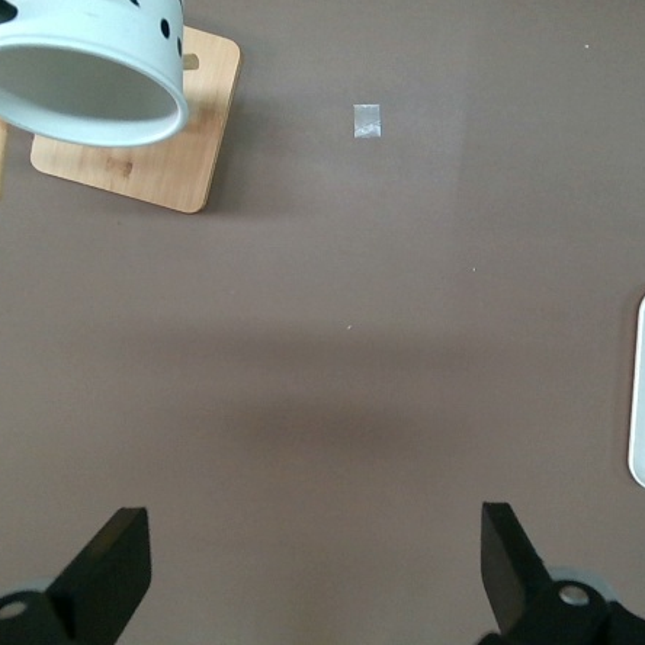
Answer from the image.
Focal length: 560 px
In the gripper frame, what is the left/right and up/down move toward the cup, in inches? 4.3 in left and 6.3 in up
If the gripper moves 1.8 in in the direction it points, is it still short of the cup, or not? yep
